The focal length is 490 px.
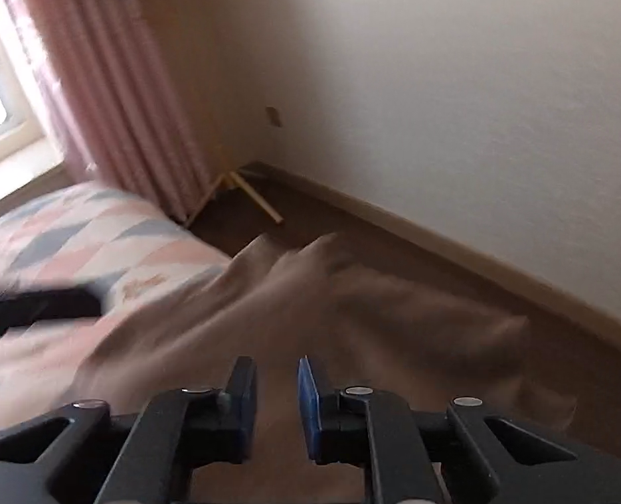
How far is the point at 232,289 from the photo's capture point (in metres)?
0.331

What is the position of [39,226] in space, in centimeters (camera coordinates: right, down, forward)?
(-61.3, -6.1, 100.8)

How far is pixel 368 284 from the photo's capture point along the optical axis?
0.304 metres

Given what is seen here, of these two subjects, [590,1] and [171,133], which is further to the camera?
[171,133]

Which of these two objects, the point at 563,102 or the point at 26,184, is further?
the point at 26,184

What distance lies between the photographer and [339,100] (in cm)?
156.9

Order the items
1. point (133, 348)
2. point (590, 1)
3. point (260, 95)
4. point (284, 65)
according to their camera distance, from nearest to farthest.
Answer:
point (133, 348)
point (590, 1)
point (284, 65)
point (260, 95)

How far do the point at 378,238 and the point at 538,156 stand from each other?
2.368ft

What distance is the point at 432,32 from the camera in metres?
1.116

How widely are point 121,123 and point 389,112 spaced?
100.4 cm

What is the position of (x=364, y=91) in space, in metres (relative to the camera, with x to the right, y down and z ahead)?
(0.169, -0.485, 1.443)

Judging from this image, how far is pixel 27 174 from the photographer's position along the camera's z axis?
1816 millimetres

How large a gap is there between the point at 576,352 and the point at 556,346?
5.8 centimetres

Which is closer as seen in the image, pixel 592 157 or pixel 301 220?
pixel 592 157

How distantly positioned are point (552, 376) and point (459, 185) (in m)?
0.578

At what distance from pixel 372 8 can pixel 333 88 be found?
370 millimetres

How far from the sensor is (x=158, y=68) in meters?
1.750

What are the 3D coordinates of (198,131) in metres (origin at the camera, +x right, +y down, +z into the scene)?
(-0.454, -0.493, 1.953)

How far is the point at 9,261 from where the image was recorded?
2.937 ft

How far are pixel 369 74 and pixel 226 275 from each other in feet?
3.923

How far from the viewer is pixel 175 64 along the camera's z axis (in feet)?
5.968

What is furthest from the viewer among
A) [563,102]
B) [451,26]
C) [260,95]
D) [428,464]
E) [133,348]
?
[260,95]

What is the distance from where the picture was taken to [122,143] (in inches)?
69.29
